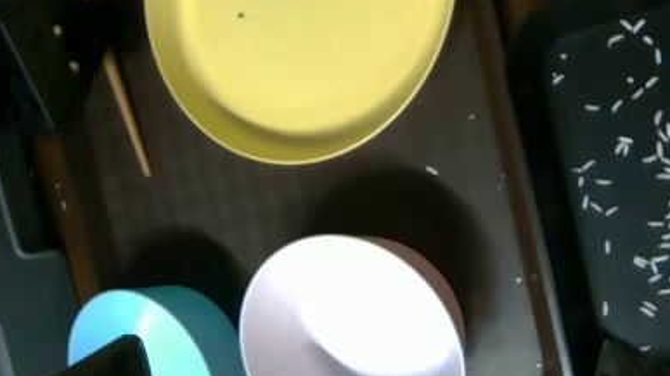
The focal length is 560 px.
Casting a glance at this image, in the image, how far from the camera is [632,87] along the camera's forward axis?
23.7cm

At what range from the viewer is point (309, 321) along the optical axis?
32.1 cm

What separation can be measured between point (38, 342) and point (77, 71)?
197 millimetres

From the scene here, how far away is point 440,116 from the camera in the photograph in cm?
27.8

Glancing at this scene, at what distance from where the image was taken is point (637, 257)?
0.805ft

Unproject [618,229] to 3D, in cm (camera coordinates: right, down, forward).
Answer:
(12.9, 1.9, 24.8)

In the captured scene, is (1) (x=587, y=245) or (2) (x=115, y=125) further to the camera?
(2) (x=115, y=125)

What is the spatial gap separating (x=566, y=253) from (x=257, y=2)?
211 millimetres

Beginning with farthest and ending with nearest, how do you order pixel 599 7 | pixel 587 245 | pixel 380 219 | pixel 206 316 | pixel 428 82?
pixel 206 316
pixel 380 219
pixel 428 82
pixel 587 245
pixel 599 7

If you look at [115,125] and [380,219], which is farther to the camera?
[115,125]

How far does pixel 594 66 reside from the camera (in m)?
0.243

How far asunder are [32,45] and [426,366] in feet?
0.851

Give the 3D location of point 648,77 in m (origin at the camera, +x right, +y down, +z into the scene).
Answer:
(0.135, -0.048, 0.233)

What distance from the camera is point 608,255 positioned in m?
0.252

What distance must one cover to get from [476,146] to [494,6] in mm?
66

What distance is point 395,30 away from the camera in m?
0.280

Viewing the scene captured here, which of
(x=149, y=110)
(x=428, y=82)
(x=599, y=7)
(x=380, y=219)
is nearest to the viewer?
(x=599, y=7)

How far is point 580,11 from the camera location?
0.236 meters

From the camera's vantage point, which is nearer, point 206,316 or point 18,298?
point 206,316

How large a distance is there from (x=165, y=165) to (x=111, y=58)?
0.079 m

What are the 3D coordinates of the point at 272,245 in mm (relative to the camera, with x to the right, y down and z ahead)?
(-36, 34, 336)

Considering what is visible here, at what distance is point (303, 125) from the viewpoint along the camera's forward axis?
31.3 centimetres

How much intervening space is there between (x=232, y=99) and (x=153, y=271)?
13.5 centimetres
